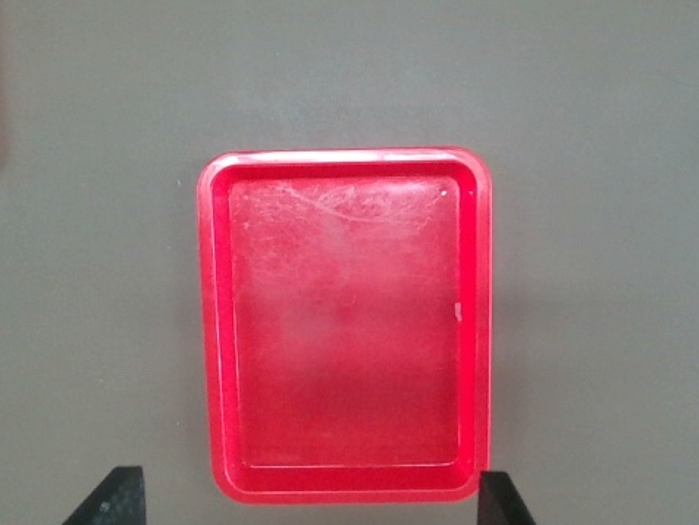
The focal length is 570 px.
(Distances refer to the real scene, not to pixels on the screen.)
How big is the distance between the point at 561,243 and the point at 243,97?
33.1cm

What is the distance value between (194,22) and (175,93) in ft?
0.218

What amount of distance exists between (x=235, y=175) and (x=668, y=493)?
0.530m

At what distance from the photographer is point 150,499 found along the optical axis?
575 mm

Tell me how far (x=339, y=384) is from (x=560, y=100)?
34.0 centimetres

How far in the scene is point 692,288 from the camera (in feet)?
1.771

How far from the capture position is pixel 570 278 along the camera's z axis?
1.779 feet

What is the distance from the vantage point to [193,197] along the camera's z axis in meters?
0.545

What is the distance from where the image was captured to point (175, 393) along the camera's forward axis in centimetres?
56.4

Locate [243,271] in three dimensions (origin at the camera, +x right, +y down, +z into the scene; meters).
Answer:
(-0.102, 0.009, 0.549)

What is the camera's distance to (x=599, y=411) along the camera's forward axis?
55.4 cm

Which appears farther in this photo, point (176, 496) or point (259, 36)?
point (176, 496)

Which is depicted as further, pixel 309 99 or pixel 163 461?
pixel 163 461

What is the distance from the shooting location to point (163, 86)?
1.759 ft

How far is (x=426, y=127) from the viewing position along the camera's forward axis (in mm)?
533

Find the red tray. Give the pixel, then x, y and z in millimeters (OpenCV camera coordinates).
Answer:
[342, 327], at (-6, 63, 552)

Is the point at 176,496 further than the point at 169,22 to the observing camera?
Yes

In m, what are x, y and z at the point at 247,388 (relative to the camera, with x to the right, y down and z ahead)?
(-0.101, 0.125, 0.559)
